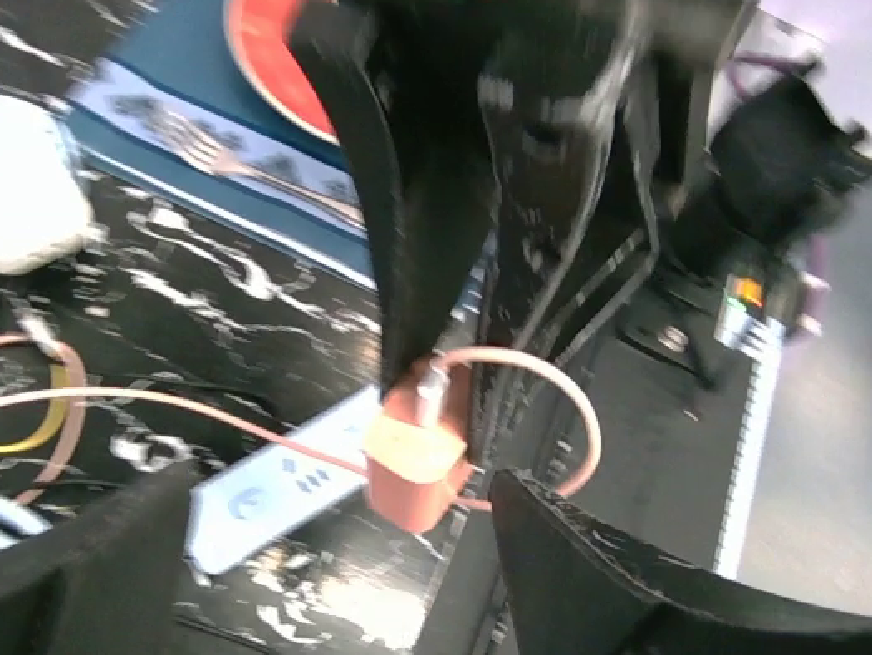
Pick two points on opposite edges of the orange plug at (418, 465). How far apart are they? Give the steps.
Real size ≈ 5.3 cm
Edges: (415, 365), (421, 533)
Apparent size = √((421 − 415)² + (533 − 365)²) = 168 px
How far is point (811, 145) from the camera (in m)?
0.353
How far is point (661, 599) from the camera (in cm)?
7.6
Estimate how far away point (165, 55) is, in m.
0.470
